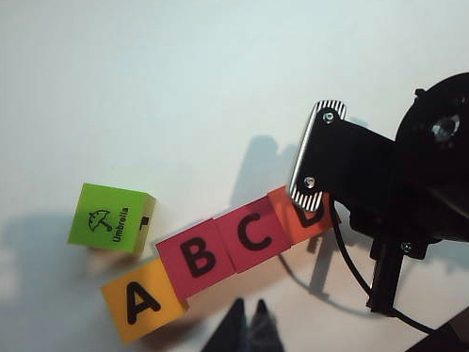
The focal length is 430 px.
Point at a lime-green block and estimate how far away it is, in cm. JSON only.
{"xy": [113, 217], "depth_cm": 35.6}
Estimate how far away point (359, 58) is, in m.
0.477
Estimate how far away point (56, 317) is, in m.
0.377
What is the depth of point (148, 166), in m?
0.418
